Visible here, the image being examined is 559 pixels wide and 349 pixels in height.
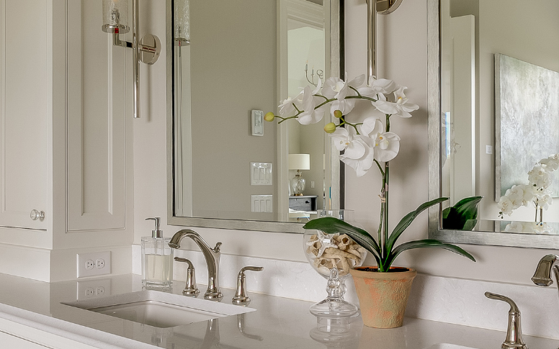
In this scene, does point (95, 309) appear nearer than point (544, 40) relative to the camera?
No

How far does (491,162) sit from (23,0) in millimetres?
1739

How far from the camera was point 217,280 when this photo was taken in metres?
1.91

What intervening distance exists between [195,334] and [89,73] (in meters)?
1.25

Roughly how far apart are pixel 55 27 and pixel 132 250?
2.63ft

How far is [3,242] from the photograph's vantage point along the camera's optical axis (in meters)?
2.41

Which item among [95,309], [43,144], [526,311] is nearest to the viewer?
[526,311]

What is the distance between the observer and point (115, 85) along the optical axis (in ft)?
7.73

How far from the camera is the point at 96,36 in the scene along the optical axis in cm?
233

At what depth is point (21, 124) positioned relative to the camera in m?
2.33

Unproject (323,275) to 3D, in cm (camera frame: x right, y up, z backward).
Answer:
(10, -24, -154)

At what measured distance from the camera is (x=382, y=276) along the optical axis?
140 cm

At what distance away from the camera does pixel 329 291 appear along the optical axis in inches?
58.3

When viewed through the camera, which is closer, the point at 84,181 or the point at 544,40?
the point at 544,40

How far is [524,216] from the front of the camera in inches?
54.0

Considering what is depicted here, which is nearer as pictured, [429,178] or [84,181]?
[429,178]

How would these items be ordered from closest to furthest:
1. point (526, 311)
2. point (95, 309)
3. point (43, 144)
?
1. point (526, 311)
2. point (95, 309)
3. point (43, 144)

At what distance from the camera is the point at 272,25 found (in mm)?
1906

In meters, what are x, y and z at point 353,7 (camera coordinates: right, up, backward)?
(0.19, 0.43, -1.72)

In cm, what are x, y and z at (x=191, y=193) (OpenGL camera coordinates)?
(-28, -7, -214)

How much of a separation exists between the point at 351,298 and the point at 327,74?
59 cm

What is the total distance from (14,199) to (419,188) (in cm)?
151

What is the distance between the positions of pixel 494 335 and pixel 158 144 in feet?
4.44
